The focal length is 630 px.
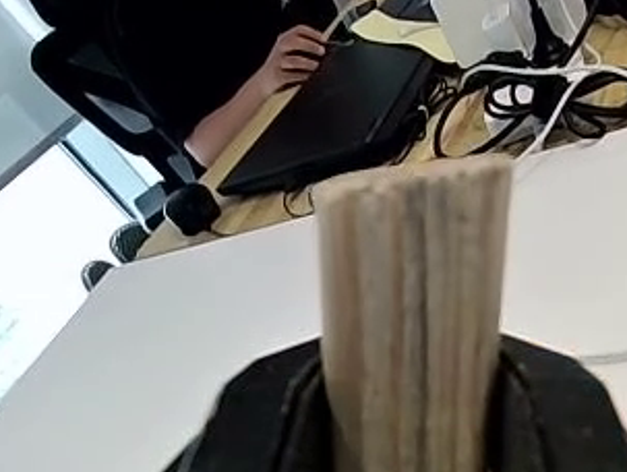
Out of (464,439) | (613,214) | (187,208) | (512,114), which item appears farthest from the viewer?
(187,208)

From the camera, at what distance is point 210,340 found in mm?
558

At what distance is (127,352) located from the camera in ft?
2.074

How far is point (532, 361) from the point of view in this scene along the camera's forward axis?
0.250ft

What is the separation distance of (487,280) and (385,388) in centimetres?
1.9

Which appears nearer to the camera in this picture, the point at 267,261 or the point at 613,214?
the point at 613,214

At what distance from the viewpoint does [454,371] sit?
0.076 metres

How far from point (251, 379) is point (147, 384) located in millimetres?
511

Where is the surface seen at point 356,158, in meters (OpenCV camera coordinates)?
(0.047, -0.081, 0.681)

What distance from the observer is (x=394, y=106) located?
704mm

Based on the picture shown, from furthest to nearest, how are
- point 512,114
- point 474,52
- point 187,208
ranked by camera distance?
point 187,208 → point 474,52 → point 512,114

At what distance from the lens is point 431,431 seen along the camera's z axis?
0.252 ft

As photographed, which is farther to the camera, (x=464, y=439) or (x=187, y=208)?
(x=187, y=208)

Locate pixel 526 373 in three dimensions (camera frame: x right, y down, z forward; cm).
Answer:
(2.6, 1.7, 7.4)

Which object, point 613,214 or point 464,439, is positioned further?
point 613,214

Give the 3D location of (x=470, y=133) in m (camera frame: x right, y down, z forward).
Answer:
(0.150, -0.098, 0.599)

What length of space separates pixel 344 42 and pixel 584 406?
100.0 centimetres

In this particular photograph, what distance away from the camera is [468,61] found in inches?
25.78

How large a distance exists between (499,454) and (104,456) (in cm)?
49.2

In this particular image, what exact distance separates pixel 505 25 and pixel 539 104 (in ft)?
0.384

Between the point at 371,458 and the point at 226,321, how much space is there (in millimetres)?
498

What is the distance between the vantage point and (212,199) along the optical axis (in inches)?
32.22

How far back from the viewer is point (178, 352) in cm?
57.0
